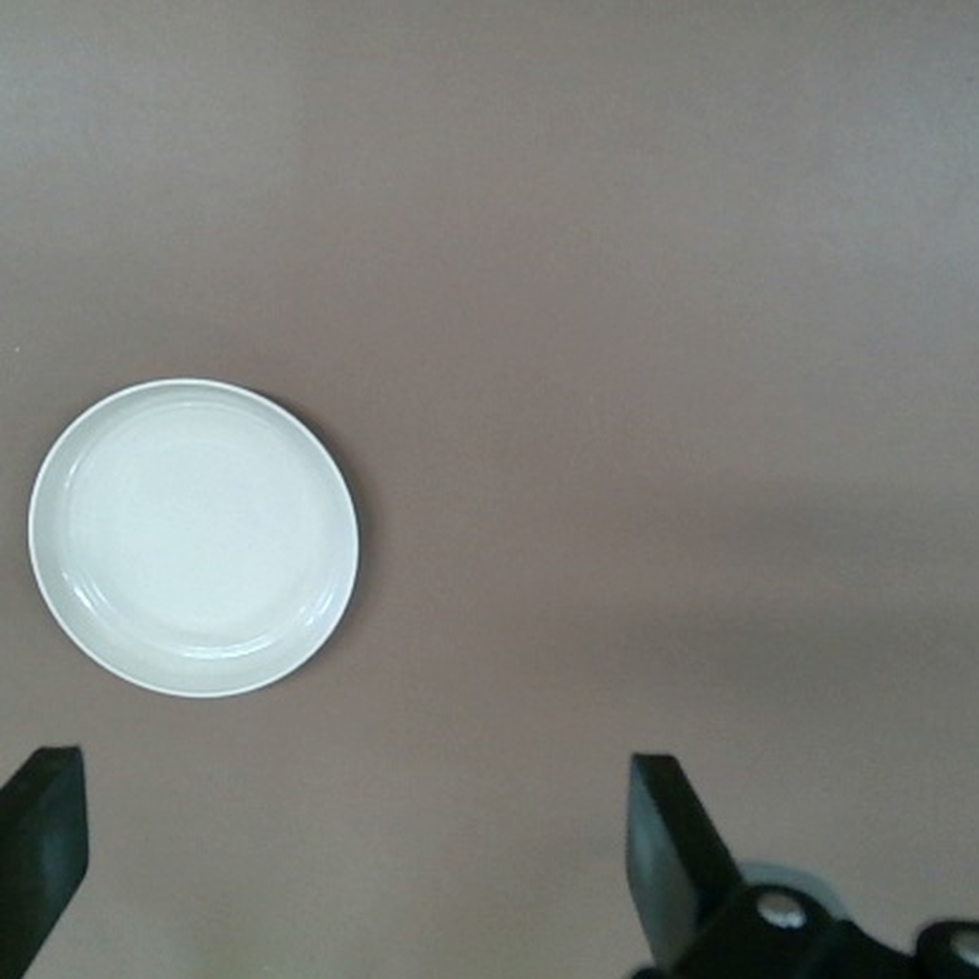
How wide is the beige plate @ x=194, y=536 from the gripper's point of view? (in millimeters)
approximately 200 millimeters
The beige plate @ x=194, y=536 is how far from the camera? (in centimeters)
approximately 58 centimeters
